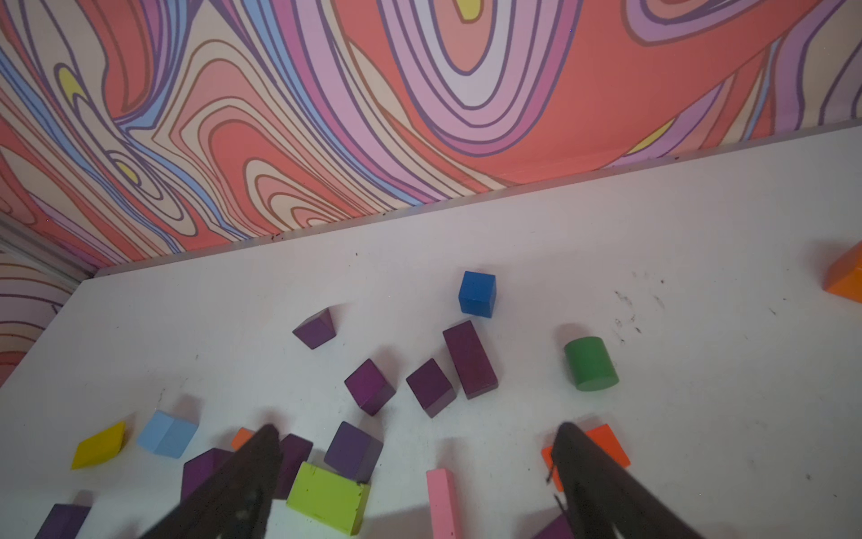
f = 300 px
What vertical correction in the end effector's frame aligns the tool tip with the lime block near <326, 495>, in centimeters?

You'd move 16.6 centimeters down.

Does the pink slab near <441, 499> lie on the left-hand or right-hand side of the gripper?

Hmm, right.

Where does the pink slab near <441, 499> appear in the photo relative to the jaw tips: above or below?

In the photo, the pink slab near <441, 499> is below the jaw tips.

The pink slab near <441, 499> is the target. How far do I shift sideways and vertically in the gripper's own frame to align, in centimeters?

Go 1.6 centimeters right and 13.5 centimeters down.

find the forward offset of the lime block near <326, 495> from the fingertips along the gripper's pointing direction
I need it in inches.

Something like 3.0 inches.

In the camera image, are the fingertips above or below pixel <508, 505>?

In the camera image, the fingertips are above pixel <508, 505>.

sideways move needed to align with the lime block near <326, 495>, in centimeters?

Roughly 7.2 centimeters left.

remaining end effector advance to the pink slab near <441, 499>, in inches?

2.2 inches or so.

